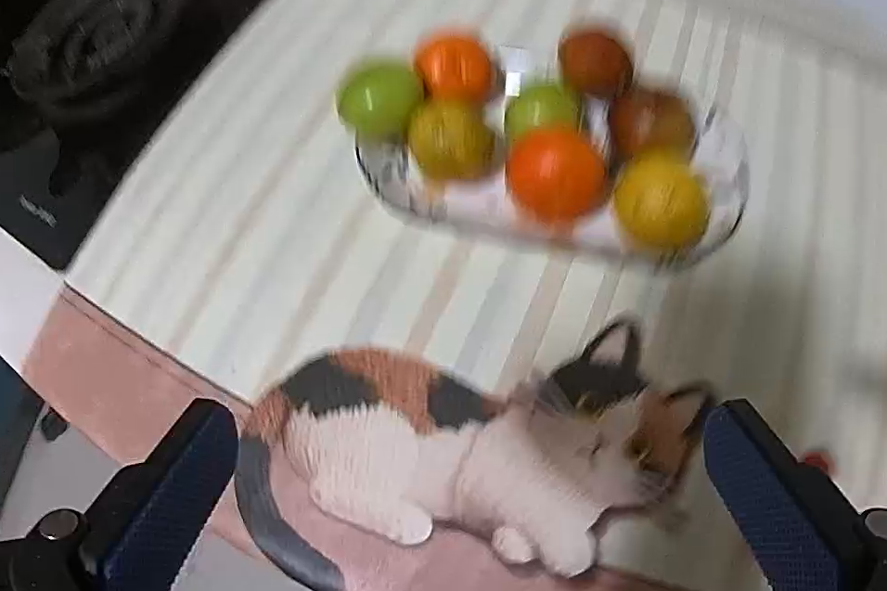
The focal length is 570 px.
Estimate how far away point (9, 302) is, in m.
0.388
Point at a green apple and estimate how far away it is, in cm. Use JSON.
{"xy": [538, 106], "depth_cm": 37.1}
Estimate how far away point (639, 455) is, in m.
0.314
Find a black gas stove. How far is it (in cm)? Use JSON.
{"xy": [44, 97], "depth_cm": 44.5}
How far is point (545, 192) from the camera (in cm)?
34.1
